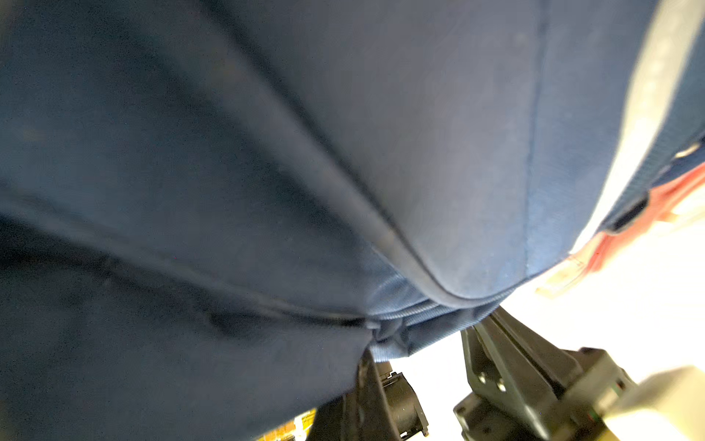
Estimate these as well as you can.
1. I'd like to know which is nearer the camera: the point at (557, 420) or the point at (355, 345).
The point at (355, 345).
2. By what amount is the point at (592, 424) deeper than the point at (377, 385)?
About 2.3 in.
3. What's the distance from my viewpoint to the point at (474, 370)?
About 6.6 in.
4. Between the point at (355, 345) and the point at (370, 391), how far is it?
About 0.6 in.
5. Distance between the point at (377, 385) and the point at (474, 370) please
About 5.2 in.
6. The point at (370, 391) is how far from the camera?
About 2.8 in.
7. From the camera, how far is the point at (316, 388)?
About 2.8 in.
